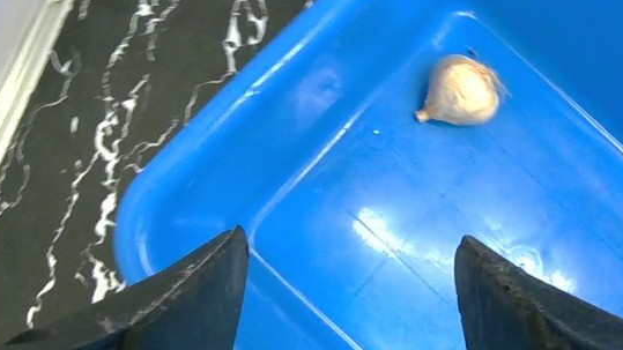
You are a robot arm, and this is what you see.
What is the depth gap between the gripper fingertips and the garlic bulb seen at column 464, row 82, along the approach direction only?

Approx. 17 centimeters.

